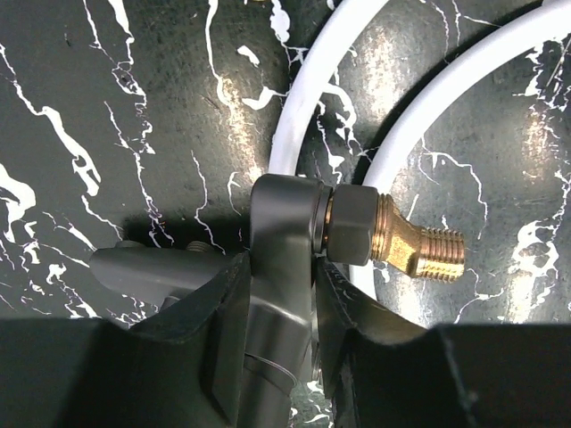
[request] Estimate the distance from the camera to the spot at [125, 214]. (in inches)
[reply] 8.2 inches.
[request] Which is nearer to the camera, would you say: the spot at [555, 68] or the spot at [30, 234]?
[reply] The spot at [555, 68].
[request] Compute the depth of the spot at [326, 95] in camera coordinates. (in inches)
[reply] 6.6 inches.
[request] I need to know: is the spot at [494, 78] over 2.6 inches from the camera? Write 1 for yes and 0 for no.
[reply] 1
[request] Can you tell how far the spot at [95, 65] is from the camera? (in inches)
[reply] 6.5 inches.
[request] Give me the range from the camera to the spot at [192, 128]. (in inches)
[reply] 7.1 inches.
